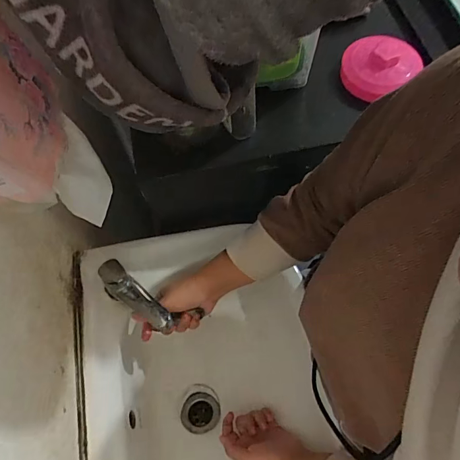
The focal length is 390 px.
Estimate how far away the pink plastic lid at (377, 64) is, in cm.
54.7
